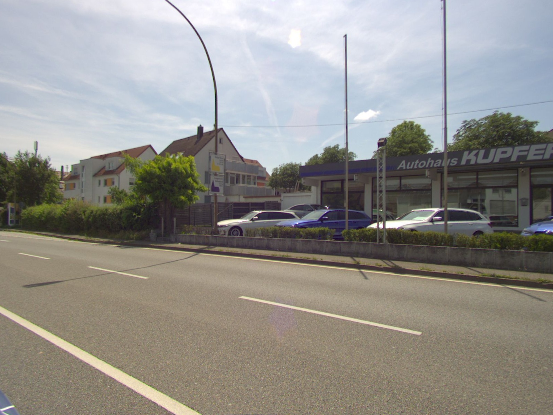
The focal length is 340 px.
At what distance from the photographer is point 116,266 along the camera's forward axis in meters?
9.75

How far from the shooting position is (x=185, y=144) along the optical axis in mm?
45219

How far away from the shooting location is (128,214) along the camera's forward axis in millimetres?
18111

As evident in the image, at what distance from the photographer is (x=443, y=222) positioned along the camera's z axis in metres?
11.8

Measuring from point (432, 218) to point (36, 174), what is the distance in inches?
1780

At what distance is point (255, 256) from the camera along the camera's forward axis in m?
11.2

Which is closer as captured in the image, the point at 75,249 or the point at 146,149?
the point at 75,249

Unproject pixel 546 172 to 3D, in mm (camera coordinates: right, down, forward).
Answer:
(13400, -1720, 18124)

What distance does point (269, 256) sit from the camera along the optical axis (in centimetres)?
1095

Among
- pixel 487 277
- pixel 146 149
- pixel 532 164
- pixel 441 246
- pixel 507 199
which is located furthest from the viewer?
pixel 146 149

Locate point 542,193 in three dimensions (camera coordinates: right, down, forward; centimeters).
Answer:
(1767, -91, 2430)

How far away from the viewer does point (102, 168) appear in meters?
59.7

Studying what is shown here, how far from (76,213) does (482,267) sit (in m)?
24.9

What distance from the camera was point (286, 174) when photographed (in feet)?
190

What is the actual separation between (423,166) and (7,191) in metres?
56.2

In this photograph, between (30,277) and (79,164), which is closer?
(30,277)

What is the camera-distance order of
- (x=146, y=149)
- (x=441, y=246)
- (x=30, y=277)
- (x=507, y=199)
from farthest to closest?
(x=146, y=149)
(x=507, y=199)
(x=441, y=246)
(x=30, y=277)

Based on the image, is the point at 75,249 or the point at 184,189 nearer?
the point at 75,249

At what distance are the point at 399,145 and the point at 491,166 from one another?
91.0 ft

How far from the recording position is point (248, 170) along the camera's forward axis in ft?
141

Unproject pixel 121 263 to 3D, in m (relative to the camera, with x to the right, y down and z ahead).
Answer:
(-4.75, 1.67, 10.29)

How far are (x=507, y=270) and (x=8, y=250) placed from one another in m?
18.4

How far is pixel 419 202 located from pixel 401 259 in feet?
80.5
